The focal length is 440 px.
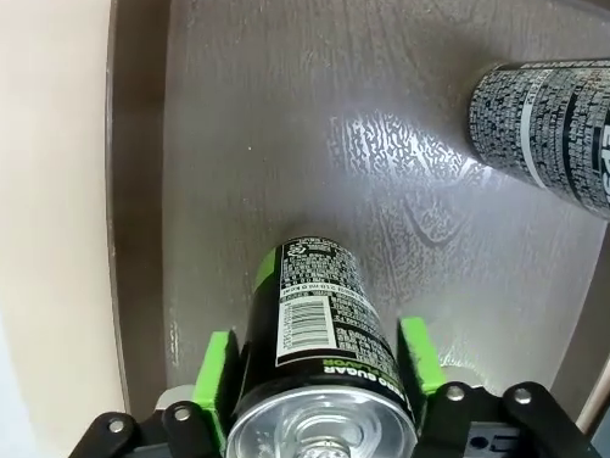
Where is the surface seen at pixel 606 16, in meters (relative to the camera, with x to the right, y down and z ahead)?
(0.167, -0.113, 0.180)

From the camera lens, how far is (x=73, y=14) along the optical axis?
0.172 m

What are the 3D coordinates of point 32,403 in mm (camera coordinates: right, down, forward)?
(-187, 124, 249)

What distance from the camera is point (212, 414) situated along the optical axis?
100 millimetres

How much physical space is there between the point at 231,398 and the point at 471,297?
0.160 meters

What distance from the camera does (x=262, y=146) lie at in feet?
0.648

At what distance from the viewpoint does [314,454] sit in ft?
0.332

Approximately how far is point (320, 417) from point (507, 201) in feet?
0.527

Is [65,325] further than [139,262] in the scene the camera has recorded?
Yes

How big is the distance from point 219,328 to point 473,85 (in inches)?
6.99

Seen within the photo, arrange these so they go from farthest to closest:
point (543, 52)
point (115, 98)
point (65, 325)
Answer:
point (65, 325), point (543, 52), point (115, 98)

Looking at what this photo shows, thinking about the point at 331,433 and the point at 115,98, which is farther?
the point at 115,98

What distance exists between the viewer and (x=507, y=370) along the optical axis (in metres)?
0.249

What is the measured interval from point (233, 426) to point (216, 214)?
12.3 centimetres

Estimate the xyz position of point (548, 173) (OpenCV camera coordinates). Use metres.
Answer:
(0.082, -0.018, 0.133)

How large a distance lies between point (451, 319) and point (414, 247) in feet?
0.167

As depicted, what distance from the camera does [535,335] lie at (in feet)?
0.793

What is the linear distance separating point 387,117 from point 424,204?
4.6 cm

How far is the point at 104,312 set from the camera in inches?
8.80

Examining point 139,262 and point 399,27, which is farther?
point 139,262

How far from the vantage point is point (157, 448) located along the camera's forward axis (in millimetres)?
90

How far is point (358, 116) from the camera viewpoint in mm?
195

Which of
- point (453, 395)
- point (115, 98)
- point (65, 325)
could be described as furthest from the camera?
point (65, 325)
